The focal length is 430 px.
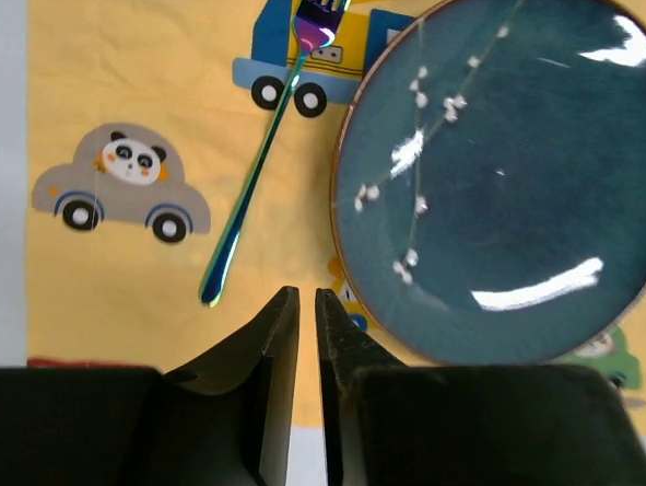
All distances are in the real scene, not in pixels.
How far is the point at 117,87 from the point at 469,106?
18.7cm

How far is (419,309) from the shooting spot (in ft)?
0.81

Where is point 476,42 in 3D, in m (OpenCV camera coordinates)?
(0.080, -0.105, 0.223)

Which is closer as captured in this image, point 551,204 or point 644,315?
point 551,204

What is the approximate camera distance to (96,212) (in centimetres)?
22.6

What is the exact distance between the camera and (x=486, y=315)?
0.841 feet

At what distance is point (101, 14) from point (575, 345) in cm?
31.9

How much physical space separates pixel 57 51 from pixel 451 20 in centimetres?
19.6

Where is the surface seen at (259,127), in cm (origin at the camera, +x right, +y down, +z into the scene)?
(-3.4, -6.2, 23.1)

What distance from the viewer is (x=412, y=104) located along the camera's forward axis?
0.743ft

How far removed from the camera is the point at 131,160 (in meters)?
0.22

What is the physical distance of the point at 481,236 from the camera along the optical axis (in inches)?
10.02

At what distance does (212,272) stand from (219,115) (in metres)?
0.09

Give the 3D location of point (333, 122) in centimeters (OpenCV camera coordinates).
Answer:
(0.6, -6.6, 23.6)

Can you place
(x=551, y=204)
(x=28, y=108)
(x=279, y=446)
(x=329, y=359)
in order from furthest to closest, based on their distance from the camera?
(x=551, y=204) > (x=28, y=108) > (x=279, y=446) > (x=329, y=359)

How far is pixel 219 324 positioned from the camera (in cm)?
24.8

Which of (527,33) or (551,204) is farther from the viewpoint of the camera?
(551,204)

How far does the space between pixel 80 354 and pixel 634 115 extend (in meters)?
0.34

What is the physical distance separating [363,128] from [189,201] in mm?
101

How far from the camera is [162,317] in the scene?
0.24 metres

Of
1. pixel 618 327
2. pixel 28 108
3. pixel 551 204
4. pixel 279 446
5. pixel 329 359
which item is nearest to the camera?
pixel 329 359

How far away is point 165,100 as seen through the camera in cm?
22.1
